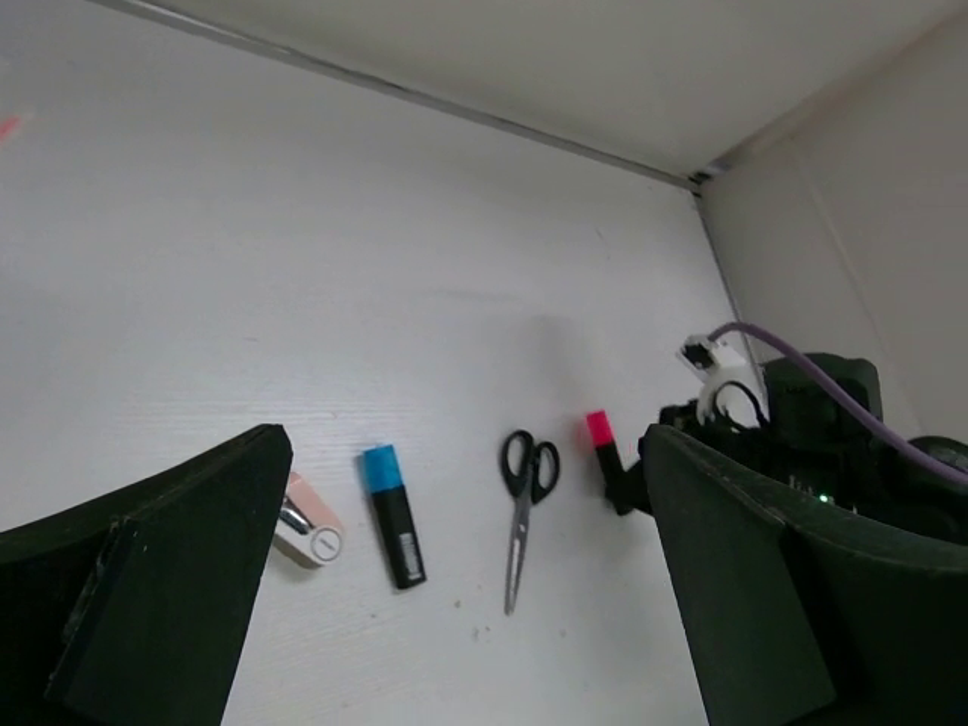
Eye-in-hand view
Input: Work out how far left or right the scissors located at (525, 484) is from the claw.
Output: About 3.9 centimeters to the right.
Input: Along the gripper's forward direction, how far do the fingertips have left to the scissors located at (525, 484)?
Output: Approx. 17.1 centimeters.
